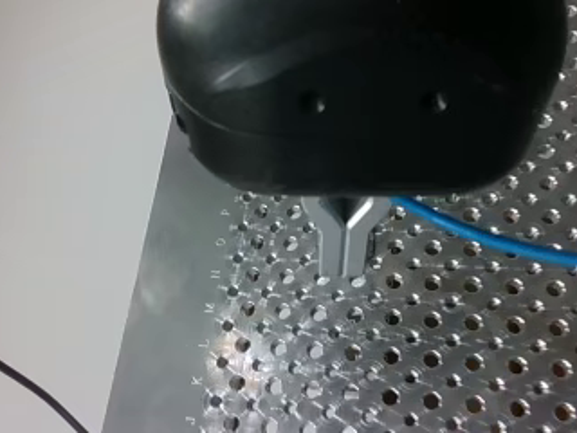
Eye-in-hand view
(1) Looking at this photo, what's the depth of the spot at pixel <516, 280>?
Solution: Around 283 millimeters.
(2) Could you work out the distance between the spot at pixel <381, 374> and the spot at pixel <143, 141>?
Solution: Around 220 millimeters, point to point.
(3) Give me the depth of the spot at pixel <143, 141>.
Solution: Approximately 377 millimeters.
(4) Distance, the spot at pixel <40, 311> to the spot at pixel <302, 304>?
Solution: 163 millimeters or so.
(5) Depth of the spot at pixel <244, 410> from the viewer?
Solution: Its depth is about 285 millimeters.
